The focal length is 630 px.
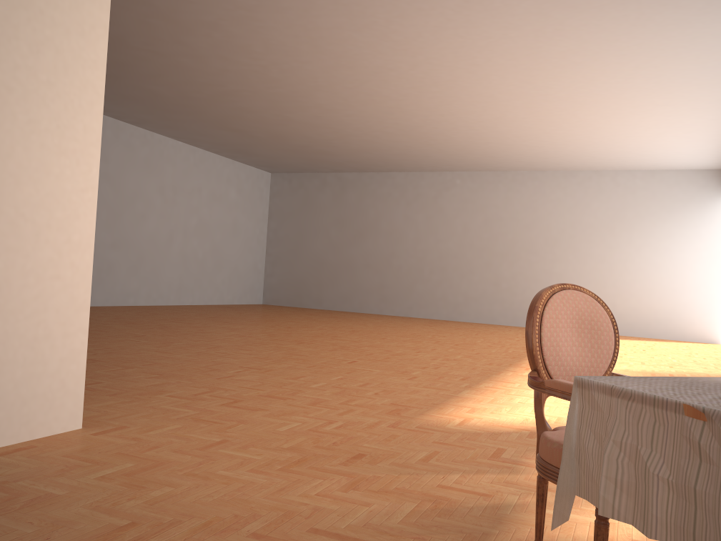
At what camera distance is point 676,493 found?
1344 mm

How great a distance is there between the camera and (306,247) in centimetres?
1875

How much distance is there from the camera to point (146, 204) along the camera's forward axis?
14.5 metres

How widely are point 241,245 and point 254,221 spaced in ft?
3.06

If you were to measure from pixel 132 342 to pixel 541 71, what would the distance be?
6534 mm

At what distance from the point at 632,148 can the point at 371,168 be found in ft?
22.3

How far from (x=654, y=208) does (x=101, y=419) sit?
47.4 ft

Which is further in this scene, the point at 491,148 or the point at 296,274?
the point at 296,274

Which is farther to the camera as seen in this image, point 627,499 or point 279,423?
point 279,423

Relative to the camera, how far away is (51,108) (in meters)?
3.13

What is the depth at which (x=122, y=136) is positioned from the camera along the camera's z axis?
13750 millimetres

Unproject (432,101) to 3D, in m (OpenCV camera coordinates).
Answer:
(1.22, -2.85, 10.76)

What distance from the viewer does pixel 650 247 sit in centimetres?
1508

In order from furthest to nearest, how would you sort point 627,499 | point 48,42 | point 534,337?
point 48,42 > point 534,337 > point 627,499

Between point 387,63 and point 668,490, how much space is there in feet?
27.5

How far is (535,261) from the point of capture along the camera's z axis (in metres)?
16.1

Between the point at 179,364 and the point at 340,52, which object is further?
the point at 340,52

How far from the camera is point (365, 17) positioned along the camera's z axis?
296 inches

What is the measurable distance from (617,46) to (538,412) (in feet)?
23.1

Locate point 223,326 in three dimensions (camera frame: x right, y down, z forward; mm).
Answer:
(-2268, 922, 10459)

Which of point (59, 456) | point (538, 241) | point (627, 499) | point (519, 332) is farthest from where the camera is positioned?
point (538, 241)

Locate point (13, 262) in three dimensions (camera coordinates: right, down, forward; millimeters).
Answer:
(-1630, -37, 2976)

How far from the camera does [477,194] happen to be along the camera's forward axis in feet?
55.1
